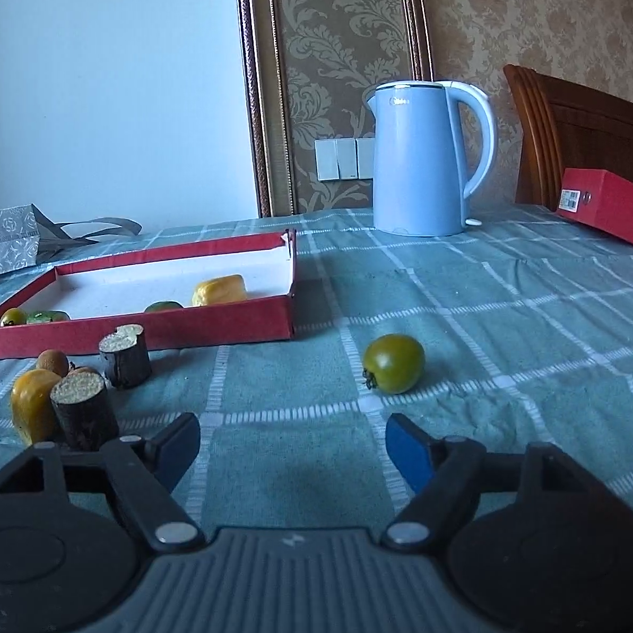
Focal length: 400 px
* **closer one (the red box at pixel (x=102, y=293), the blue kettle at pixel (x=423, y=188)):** red box
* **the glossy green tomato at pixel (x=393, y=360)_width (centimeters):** 3
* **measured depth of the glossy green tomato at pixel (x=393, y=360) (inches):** 8
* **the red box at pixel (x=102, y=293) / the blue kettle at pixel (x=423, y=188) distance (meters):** 0.44
